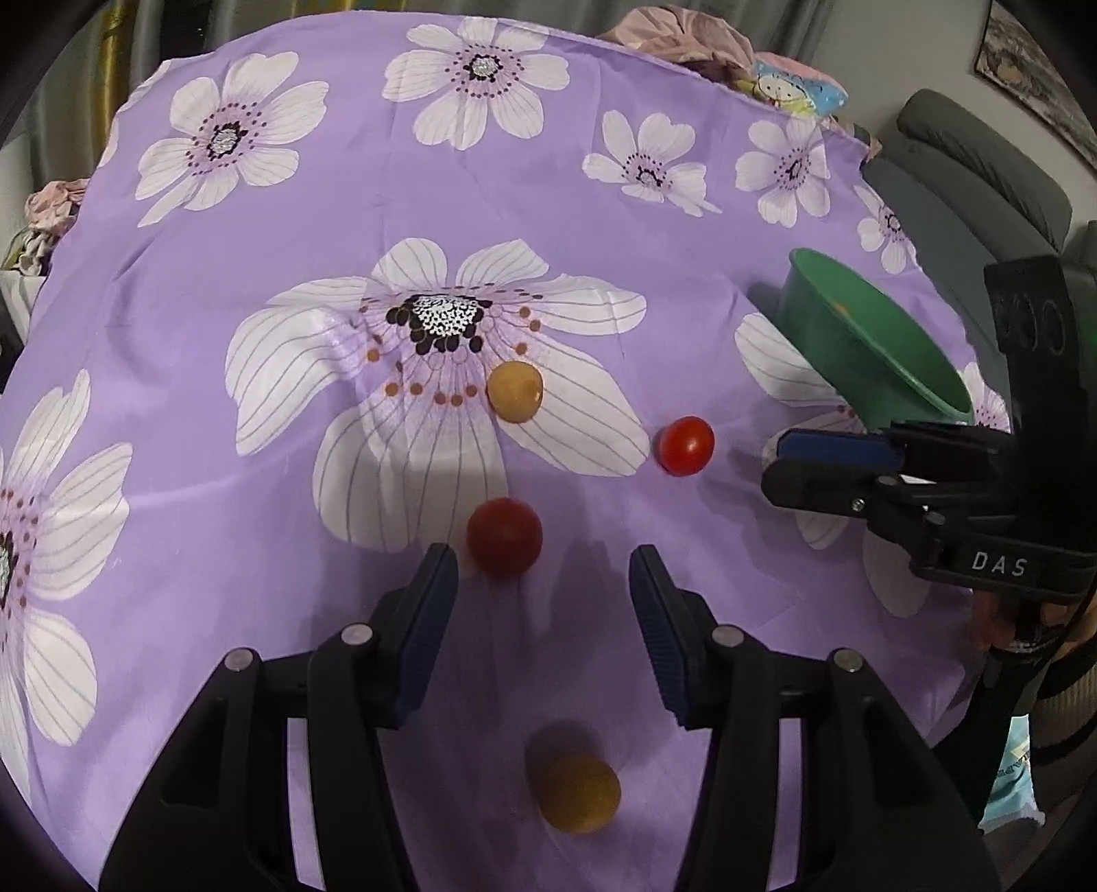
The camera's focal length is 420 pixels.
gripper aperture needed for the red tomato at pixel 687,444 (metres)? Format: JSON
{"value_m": 0.029}
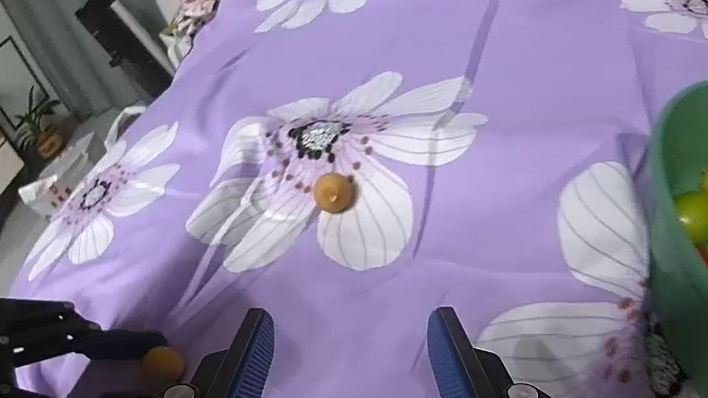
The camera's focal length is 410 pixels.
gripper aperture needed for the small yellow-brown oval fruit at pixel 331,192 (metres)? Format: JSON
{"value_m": 0.028}
